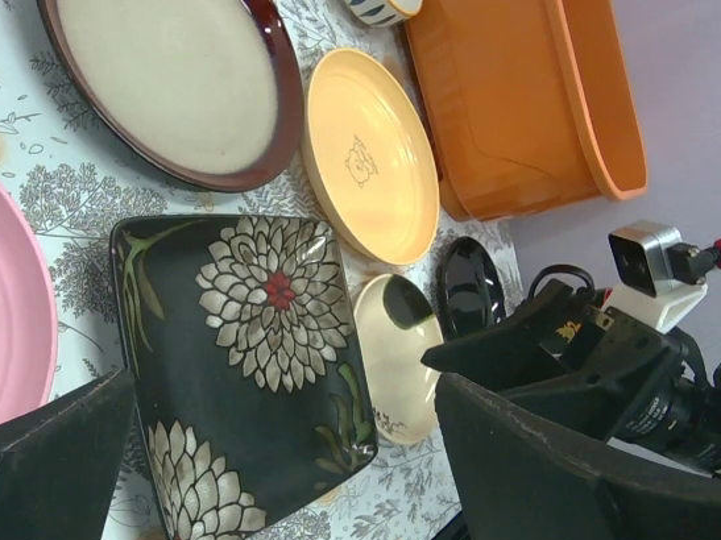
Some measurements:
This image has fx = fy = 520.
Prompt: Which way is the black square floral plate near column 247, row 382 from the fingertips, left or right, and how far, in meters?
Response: Left 0.027 meters.

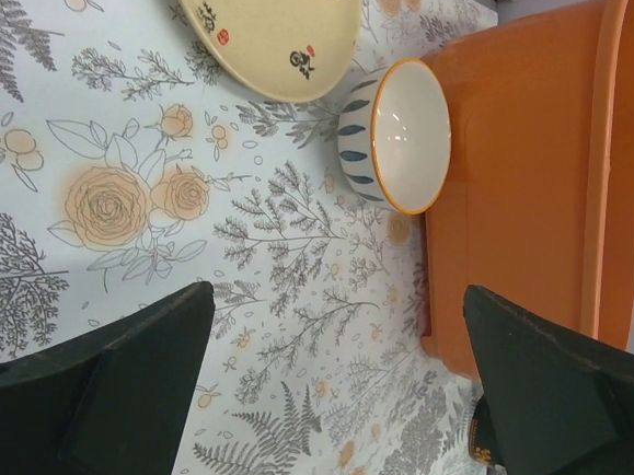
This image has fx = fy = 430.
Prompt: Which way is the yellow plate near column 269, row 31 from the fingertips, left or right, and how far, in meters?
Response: Left 0.044 meters.

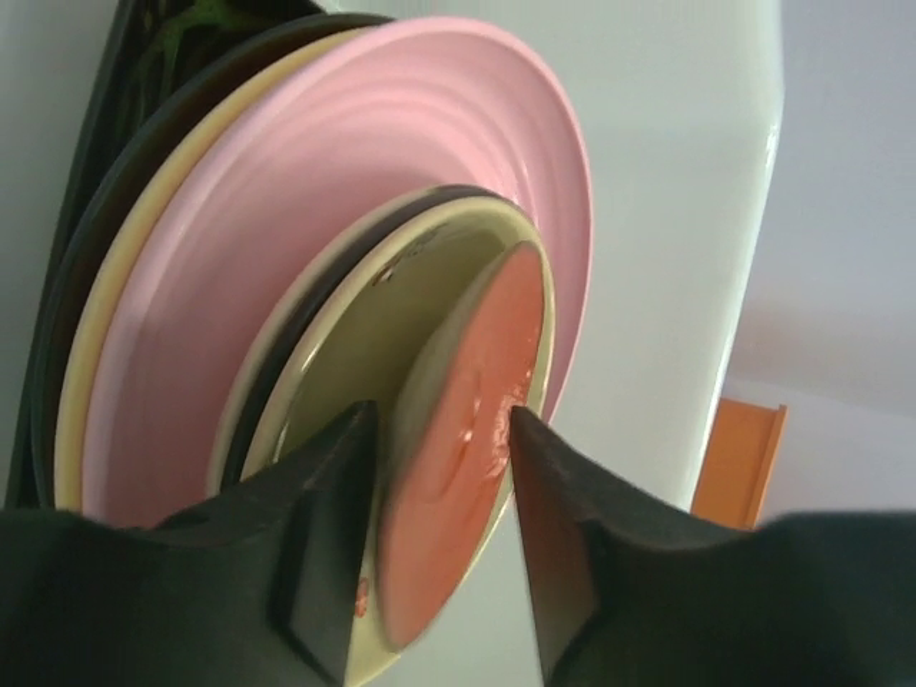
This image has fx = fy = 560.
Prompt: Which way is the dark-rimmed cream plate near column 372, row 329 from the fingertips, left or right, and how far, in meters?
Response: Left 0.015 meters.

